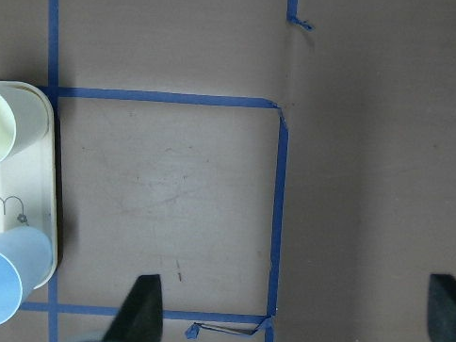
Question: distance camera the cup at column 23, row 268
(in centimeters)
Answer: The camera depth at the cup at column 23, row 268 is 39.6 centimeters.

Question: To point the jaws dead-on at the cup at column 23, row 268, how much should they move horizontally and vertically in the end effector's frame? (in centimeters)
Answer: The sideways and vertical offset from the gripper's axis to the cup at column 23, row 268 is 23.3 centimeters to the left and 9.7 centimeters down.

